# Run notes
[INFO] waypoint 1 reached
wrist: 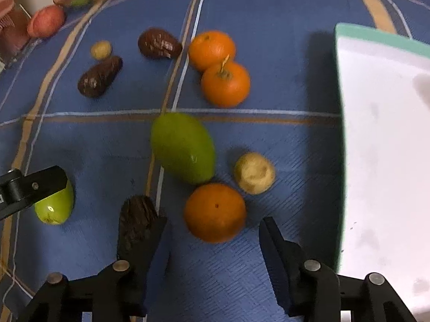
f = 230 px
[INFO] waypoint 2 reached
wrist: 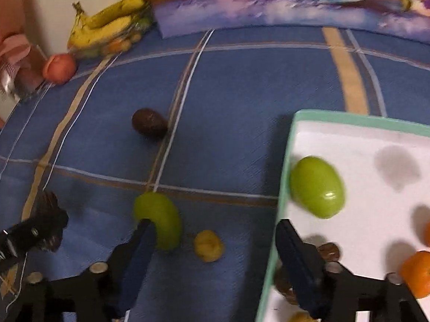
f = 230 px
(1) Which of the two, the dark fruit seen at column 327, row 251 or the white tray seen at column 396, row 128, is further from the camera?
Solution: white tray
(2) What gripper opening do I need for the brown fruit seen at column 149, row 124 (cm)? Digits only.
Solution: 3.1
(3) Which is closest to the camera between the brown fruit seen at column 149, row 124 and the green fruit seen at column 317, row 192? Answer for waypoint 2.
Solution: green fruit
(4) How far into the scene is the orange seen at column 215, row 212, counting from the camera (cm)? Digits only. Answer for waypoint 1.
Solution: 12.0
